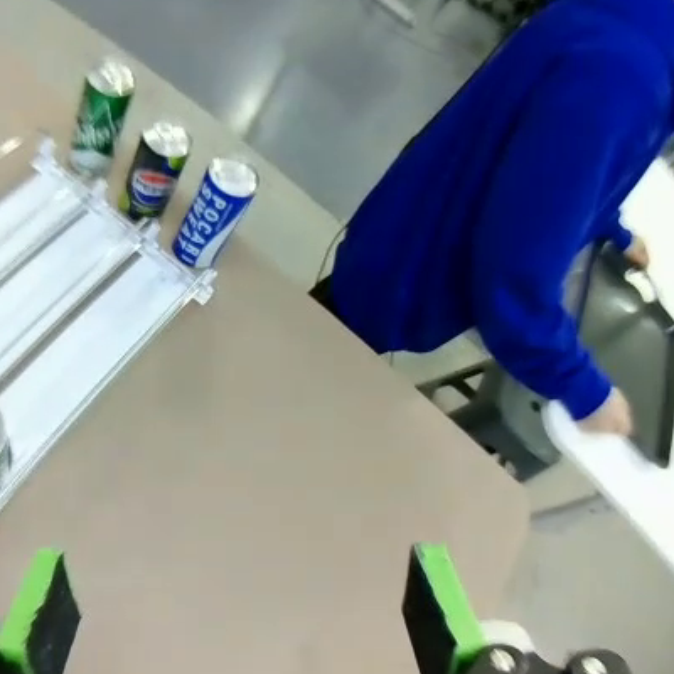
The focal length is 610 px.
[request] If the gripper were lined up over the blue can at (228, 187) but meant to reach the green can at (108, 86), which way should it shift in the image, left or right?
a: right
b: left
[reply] b
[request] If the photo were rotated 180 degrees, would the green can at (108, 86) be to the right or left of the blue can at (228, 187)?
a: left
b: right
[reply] b
